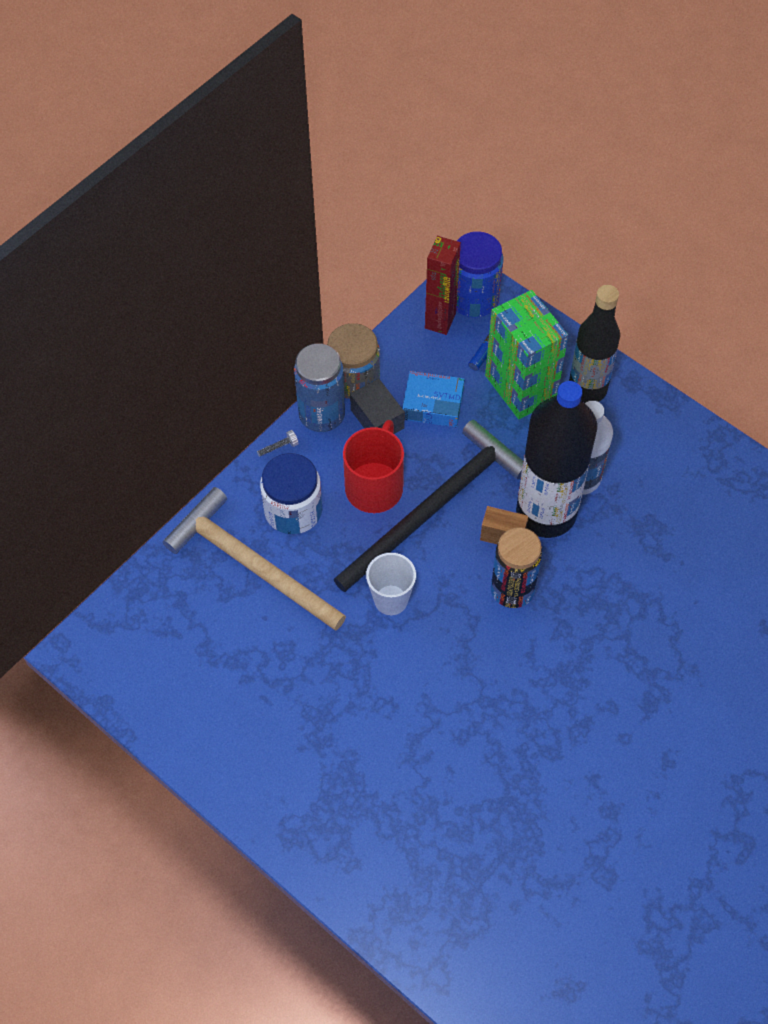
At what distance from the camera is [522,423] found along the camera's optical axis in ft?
7.114

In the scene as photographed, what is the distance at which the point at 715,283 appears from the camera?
316.3 centimetres

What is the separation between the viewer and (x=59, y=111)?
341.3 centimetres

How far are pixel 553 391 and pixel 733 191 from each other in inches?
53.77

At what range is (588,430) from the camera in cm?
186.9

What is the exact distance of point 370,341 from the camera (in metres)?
2.126

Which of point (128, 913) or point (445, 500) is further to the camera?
point (128, 913)

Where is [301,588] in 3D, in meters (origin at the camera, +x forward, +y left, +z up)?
(2.010, 0.114, -0.106)

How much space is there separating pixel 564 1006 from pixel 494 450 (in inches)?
30.56

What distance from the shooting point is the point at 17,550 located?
2.494 meters

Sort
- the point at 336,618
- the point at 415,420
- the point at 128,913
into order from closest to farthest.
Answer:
the point at 336,618, the point at 415,420, the point at 128,913

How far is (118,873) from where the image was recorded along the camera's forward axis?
100.19 inches

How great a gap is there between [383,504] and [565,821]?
51.3 centimetres

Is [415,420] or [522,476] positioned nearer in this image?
[522,476]

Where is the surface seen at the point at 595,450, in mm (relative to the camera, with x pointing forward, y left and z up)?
(2003, -291, 85)

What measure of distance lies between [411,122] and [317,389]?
1.533 m

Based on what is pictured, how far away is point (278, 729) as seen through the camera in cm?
193.7
